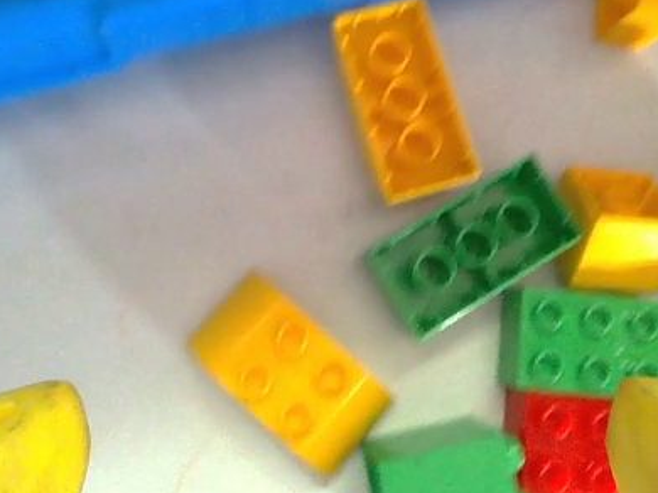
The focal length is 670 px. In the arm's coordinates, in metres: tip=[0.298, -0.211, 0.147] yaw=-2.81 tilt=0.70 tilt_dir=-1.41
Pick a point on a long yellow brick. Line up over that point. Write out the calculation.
Long yellow brick: at (407, 98)
Spot straight below the gripper: (297, 372)
Offset right in the image ~ 0.036 m
Offset up in the image ~ 0.086 m
Image right, in the arm's axes = (cos(yaw), sin(yaw)) = (cos(-2.81), sin(-2.81)) = (-0.946, -0.326)
Image up, in the arm's axes = (-sin(yaw), cos(yaw)) = (0.326, -0.946)
Move = offset right * image right + offset up * image up = 0.036 * (-0.946, -0.326) + 0.086 * (0.326, -0.946) = (-0.006, -0.093) m
Goal = tip + move = (0.298, -0.211) + (-0.006, -0.093) = (0.292, -0.304) m
Length of the move = sqrt((-0.006)**2 + (-0.093)**2) = 0.093 m
Lined up before moving (within 0.02 m)? 0.093 >= 0.02, so no
